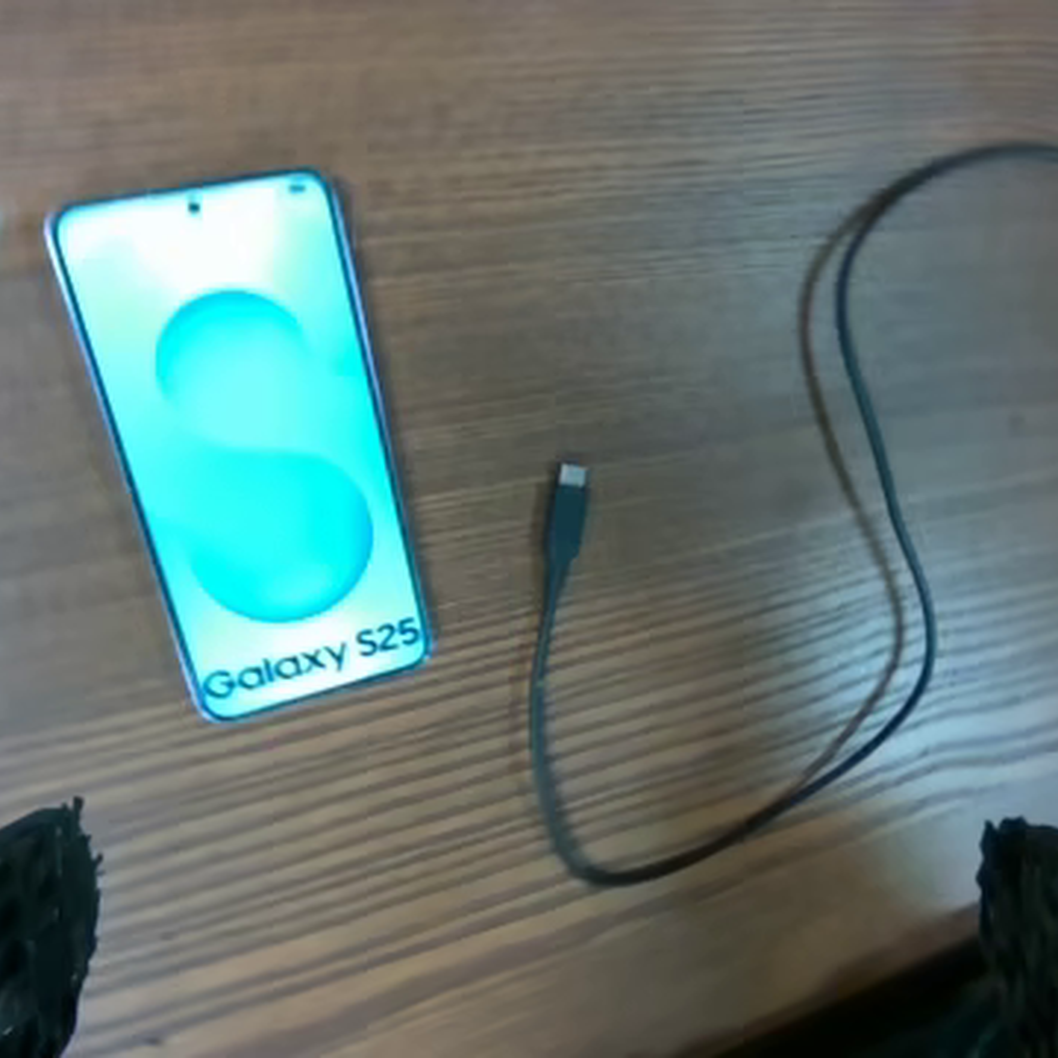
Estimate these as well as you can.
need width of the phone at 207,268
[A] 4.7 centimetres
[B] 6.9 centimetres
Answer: B
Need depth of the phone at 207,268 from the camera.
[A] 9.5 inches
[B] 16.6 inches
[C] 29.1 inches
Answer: A
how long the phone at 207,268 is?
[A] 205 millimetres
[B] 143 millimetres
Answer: B
